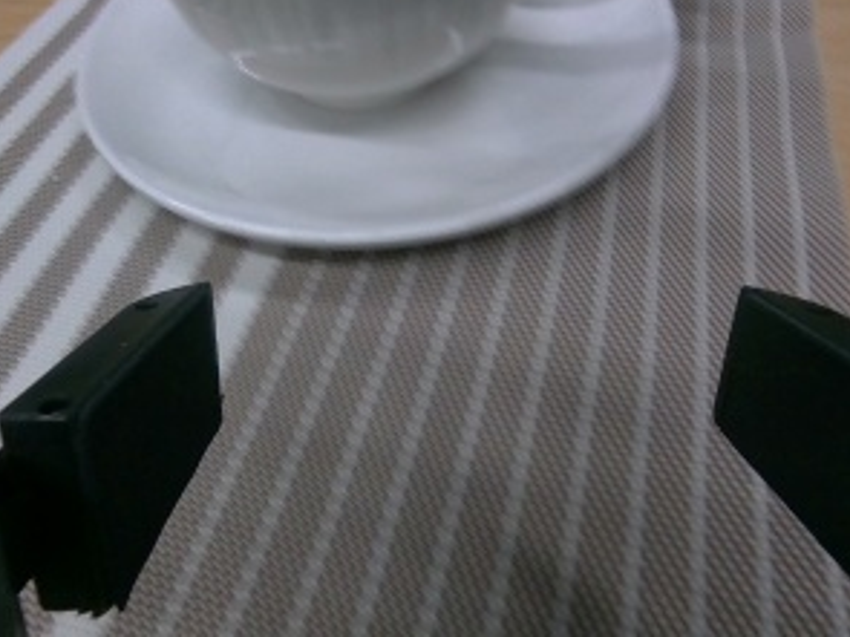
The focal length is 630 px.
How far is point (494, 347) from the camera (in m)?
0.161
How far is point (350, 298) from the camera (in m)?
0.172
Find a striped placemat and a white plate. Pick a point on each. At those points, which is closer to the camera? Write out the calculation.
Striped placemat: pixel (471, 477), depth ≈ 14.2 cm
White plate: pixel (289, 171), depth ≈ 19.8 cm
Depths: 14.2 < 19.8
Closer to the camera: striped placemat
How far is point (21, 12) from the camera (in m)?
0.267
